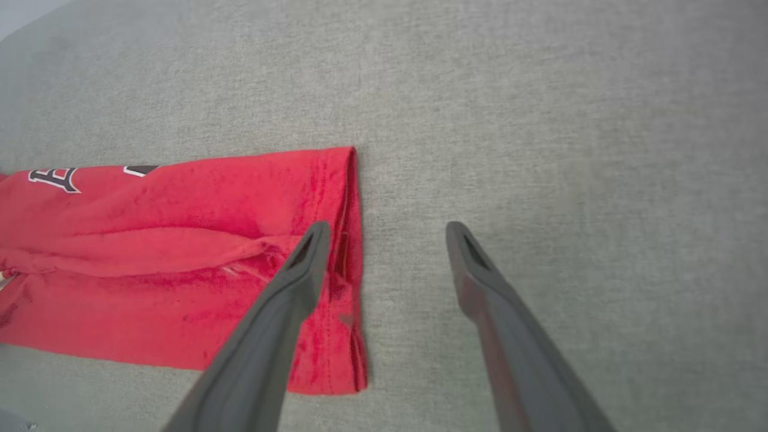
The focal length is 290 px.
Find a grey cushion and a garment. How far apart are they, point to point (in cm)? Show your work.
Grey cushion: at (553, 120), depth ≈ 14.7 cm
Garment: at (145, 248), depth ≈ 18.2 cm
Offset across the image ≈ 24.7 cm
Depth offset = 18.2 - 14.7 = 3.5 cm
Straight-line distance = √(offset across the image² + depth offset²) = √(24.7² + 3.5²) = 24.9 cm
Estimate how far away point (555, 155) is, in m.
0.14
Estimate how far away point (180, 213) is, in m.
0.18
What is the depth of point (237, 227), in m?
0.17
